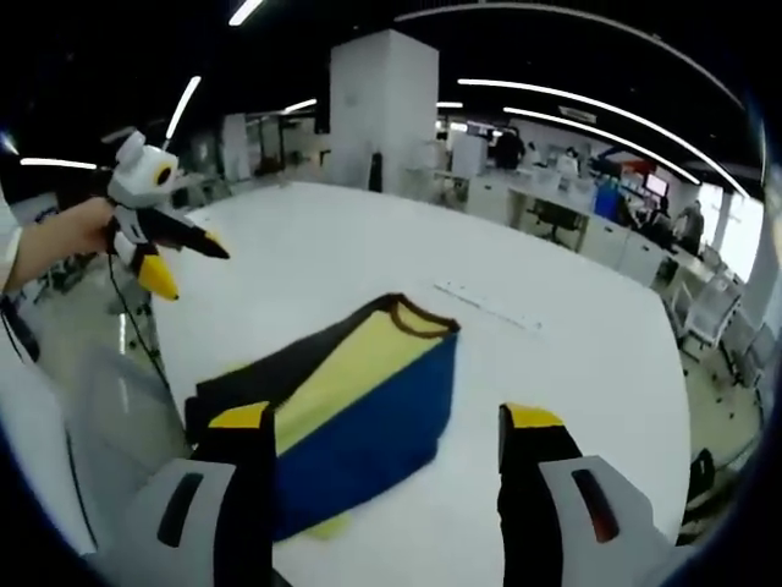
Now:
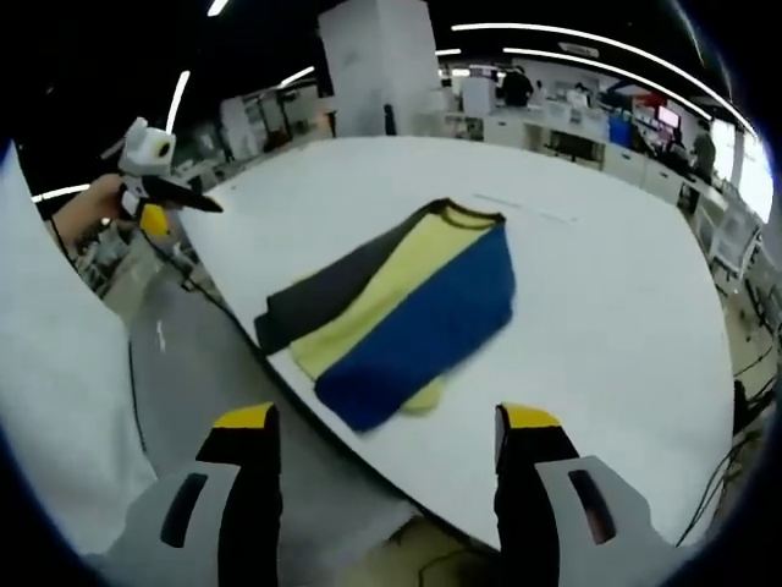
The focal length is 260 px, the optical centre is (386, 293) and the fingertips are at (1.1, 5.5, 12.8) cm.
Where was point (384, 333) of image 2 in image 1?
[305, 452]
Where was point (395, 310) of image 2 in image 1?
[320, 427]
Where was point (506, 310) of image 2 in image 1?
[431, 449]
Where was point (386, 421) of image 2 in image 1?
[297, 538]
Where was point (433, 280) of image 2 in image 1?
[366, 398]
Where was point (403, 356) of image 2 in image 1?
[321, 481]
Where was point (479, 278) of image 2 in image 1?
[415, 402]
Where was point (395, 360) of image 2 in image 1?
[312, 483]
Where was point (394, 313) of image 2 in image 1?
[318, 431]
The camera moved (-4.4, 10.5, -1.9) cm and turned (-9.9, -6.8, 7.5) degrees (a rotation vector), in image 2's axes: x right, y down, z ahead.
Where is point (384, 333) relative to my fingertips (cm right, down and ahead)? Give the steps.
Match in image 1: (305, 452)
Lens distortion: too large to triangulate
Depth by eye ≈ 30.1 cm
Right of the camera = (x - centre x) * depth / focal length = (384 - 386) * 30.1 / 260 = -0.2 cm
Down from the camera = (y - centre y) * depth / focal length = (333 - 293) * 30.1 / 260 = 4.6 cm
Offset = (right, down, depth) - fingertips = (-0.2, 4.6, 30.1) - (1.1, 5.5, 12.8) = (-1.3, -0.9, 17.3) cm
Would the fingertips close on that exact spot? no
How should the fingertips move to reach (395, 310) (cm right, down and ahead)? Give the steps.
Match in image 1: (320, 427)
Lens distortion: too large to triangulate
Depth by eye ≈ 33.1 cm
Right of the camera = (x - centre x) * depth / focal length = (395 - 386) * 33.1 / 260 = 1.1 cm
Down from the camera = (y - centre y) * depth / focal length = (310 - 293) * 33.1 / 260 = 2.2 cm
Offset = (right, down, depth) - fingertips = (1.1, 2.2, 33.1) - (1.1, 5.5, 12.8) = (0.0, -3.3, 20.3) cm
Would the fingertips close on that exact spot? no
